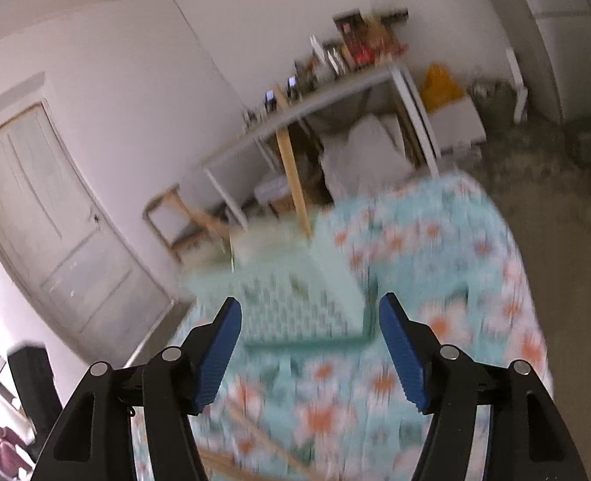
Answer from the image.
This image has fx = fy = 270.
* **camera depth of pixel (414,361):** 7.1 cm
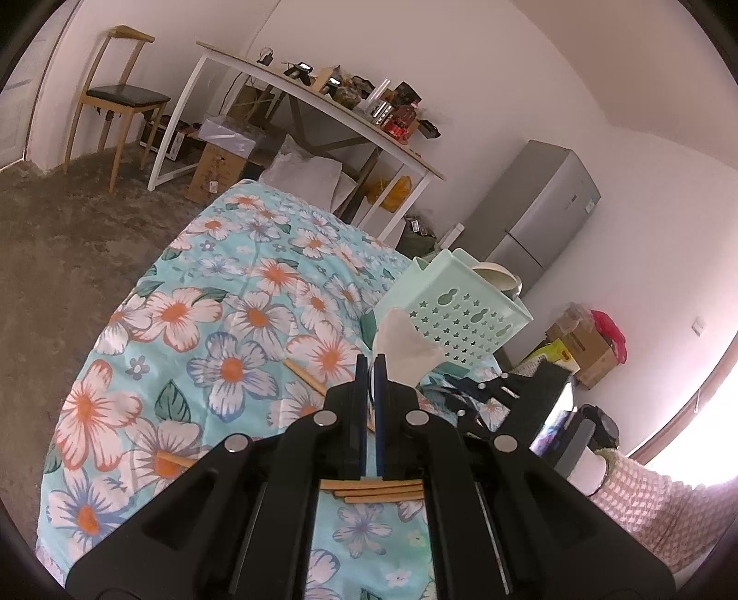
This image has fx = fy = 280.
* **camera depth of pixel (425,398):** 30.0 cm
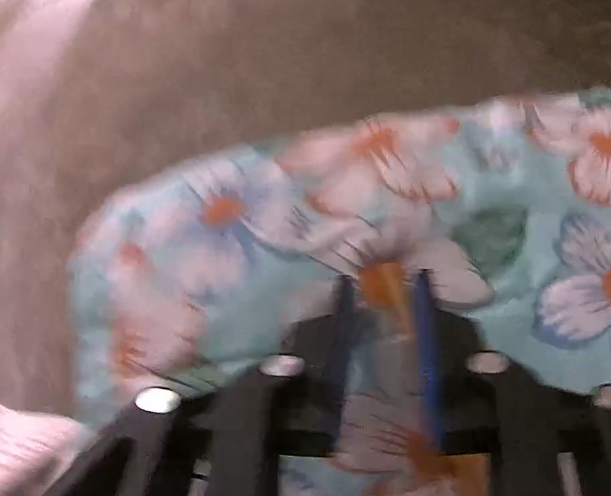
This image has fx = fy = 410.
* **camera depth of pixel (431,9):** 94.4 cm
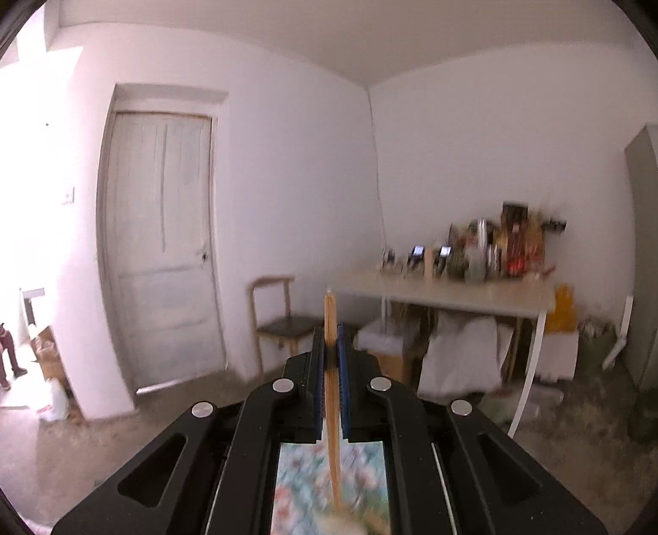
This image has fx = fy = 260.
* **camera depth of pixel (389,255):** 183.8 cm
